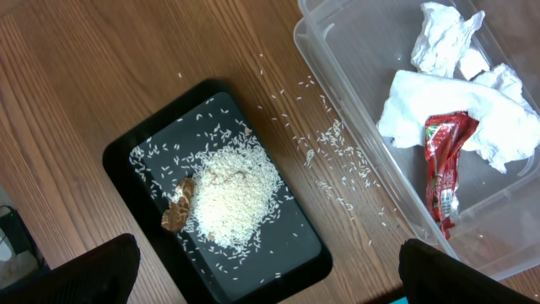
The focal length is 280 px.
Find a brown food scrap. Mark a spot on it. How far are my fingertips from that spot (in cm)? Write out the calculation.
Where the fingertips would meet: at (268, 250), depth ≈ 9.5 cm
Brown food scrap: at (177, 214), depth ≈ 34.8 cm
Ahead = object depth - fingertip depth = 34.8 - 9.5 = 25.3 cm
Right of the fingertips ≈ -11.8 cm
Down from the fingertips ≈ 4.3 cm
Distance = √(ahead² + right² + down²) = √(25.3² + (-11.8)² + 4.3²) = 28.2 cm
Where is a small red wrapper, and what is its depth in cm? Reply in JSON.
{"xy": [450, 127], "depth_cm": 29.5}
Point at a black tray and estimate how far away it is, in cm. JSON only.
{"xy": [299, 258], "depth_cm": 36.0}
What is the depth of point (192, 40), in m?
0.353
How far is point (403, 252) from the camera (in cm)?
9.4
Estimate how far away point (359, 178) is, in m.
0.346
